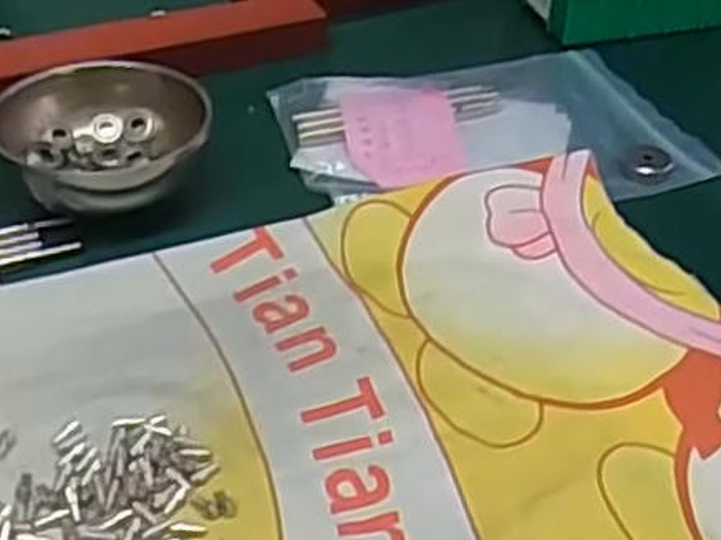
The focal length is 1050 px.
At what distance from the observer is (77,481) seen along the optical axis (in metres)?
0.41

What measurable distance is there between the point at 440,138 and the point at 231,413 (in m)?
0.23

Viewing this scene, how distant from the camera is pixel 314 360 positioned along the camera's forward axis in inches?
18.49

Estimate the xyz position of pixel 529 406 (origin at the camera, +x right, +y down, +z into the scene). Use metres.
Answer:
(0.072, 0.058, 0.445)

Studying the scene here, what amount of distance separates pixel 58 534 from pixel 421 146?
0.979 feet

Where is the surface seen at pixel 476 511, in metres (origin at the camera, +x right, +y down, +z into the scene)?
(0.045, 0.093, 0.404)

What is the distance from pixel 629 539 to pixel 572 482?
0.104ft

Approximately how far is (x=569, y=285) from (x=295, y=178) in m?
0.16

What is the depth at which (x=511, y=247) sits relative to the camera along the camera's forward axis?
0.53 m

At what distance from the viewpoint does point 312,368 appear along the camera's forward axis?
46.6 centimetres

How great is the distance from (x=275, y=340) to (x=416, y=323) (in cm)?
6.5

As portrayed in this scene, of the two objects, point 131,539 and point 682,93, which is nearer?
point 131,539

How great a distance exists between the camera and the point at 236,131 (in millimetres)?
601

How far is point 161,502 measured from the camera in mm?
403

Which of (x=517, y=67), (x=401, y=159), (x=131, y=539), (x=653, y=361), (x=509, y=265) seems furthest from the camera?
(x=517, y=67)

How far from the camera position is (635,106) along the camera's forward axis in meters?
0.64

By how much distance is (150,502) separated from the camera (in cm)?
40.3

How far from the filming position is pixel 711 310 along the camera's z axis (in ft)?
1.61

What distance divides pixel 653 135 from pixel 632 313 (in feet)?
0.53

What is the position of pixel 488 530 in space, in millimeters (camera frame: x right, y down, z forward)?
(48, 99, 397)

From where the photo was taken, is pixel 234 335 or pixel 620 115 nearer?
pixel 234 335

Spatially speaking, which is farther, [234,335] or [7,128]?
[7,128]

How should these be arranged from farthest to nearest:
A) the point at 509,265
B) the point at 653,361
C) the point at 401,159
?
the point at 401,159 > the point at 509,265 > the point at 653,361
